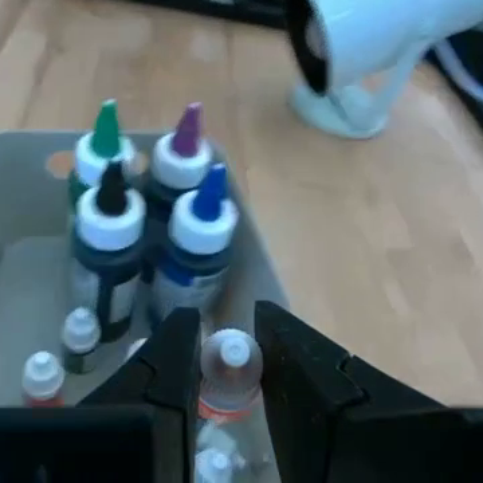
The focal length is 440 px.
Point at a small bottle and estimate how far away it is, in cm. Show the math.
Location: (43, 376)
Edge pixels: (23, 379), (63, 379)
Size in the image = 63 − 23 = 40 px
Real size ≈ 1.7 cm
Distance = focal length × real size / size in the image = 440 × 1.7 / 40 = 18.7 cm
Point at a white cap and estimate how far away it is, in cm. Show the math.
Location: (201, 236)
Edge pixels: (172, 217), (232, 231)
Size in the image = √((232 − 172)² + (231 − 217)²) = 62 px
Real size ≈ 2.6 cm
Distance = focal length × real size / size in the image = 440 × 2.6 / 62 = 18.5 cm
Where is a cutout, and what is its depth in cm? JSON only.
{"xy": [58, 163], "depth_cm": 25.7}
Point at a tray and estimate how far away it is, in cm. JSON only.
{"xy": [16, 301], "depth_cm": 25.0}
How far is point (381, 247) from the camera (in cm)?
34.1
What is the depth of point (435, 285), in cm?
32.6
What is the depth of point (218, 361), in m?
0.091
